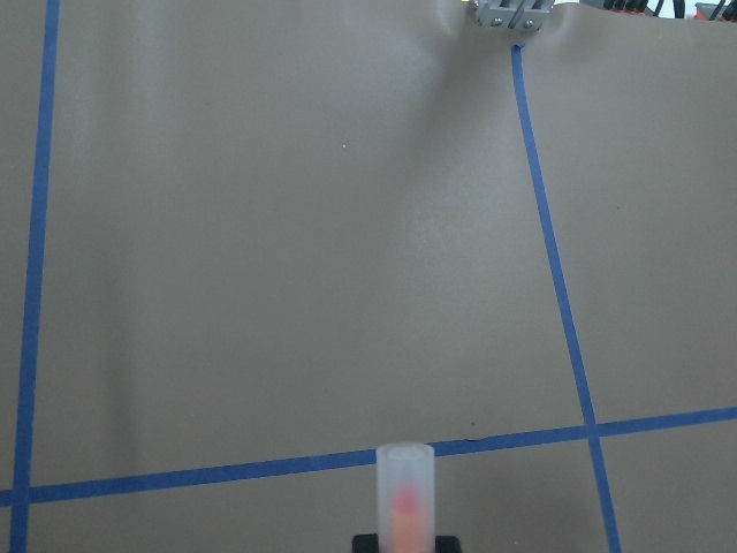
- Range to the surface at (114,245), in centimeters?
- Approx. 39.1 cm.
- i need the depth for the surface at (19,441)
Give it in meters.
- Approx. 0.345 m.
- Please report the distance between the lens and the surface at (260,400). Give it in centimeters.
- Approx. 38.0 cm.
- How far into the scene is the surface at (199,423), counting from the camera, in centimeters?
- Approx. 36.9 cm.
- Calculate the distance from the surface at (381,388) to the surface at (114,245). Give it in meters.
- Approx. 0.222 m.
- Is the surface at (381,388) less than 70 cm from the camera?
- Yep.
